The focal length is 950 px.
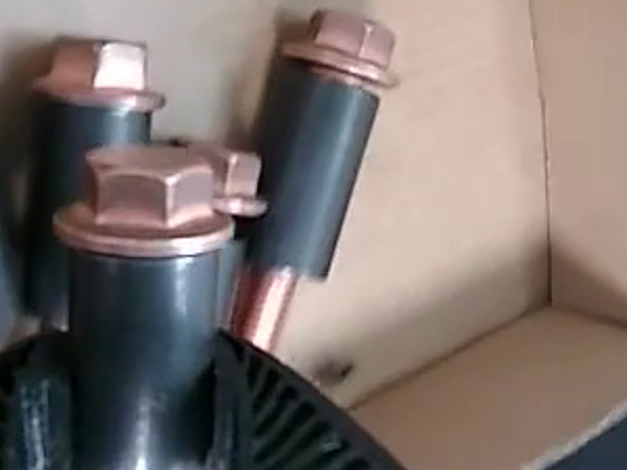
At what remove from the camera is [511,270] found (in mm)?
249

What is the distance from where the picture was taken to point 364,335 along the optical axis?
221 mm

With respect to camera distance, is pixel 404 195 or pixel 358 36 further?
pixel 404 195

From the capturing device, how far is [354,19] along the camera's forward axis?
17.4 cm

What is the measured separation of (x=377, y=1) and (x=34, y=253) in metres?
0.093

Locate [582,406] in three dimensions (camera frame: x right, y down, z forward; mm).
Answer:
(58, 37, 221)

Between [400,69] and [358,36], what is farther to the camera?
[400,69]

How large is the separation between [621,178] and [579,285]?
0.033 m

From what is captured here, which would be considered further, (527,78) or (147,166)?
(527,78)

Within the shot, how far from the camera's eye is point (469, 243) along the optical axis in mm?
237

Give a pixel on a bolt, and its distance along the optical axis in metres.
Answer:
(138,193), 0.113 metres

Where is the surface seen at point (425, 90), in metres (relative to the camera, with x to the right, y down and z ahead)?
(0.025, -0.032, 0.216)

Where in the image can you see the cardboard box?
(615, 42)

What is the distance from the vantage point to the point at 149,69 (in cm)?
17.1

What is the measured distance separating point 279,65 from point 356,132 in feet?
0.068

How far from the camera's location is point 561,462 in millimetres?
282

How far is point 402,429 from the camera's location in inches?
8.59

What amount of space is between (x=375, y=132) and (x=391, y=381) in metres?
0.060

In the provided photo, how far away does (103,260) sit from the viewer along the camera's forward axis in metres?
0.113
